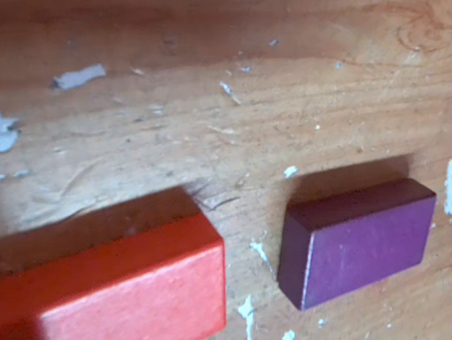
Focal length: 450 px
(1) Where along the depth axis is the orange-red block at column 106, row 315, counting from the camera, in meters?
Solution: Looks like 0.101 m.
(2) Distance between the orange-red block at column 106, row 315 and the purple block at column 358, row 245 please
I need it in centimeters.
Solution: roughly 8.1 cm
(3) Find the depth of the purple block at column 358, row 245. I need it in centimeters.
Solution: The purple block at column 358, row 245 sits about 14.8 cm away.
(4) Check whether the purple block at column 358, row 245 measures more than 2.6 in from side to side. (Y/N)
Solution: N
